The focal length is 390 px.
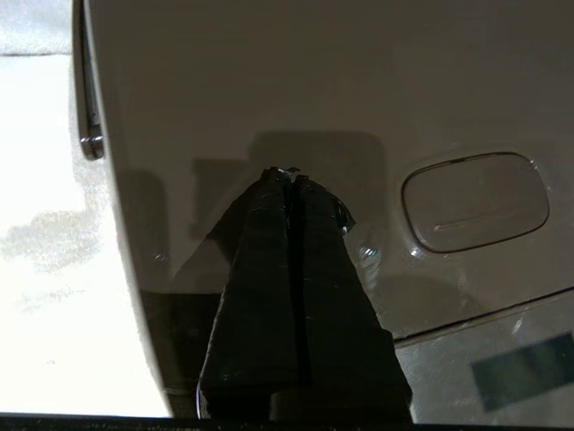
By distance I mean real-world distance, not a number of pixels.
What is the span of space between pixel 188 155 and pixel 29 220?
9.62 inches

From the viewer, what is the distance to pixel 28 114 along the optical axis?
33.9 centimetres

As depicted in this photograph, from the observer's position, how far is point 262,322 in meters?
0.080

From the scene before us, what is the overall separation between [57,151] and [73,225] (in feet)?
0.237

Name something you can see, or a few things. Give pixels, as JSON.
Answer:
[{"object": "oval button", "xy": [476, 201]}]

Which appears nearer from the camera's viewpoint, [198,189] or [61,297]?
[198,189]

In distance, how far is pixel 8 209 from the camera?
1.033 ft

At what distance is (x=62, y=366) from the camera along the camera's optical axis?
0.952 ft

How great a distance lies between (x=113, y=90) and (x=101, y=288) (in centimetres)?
20.8

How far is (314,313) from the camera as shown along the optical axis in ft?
0.269

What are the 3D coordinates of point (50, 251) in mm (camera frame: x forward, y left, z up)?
(313, 202, -31)

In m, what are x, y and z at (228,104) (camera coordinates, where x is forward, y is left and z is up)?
(0.167, 0.026, 0.048)

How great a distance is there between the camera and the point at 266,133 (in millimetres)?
163

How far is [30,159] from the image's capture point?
329mm

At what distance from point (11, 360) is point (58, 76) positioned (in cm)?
25.6

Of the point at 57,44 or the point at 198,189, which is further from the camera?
the point at 57,44

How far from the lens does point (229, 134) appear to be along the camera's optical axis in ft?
0.534
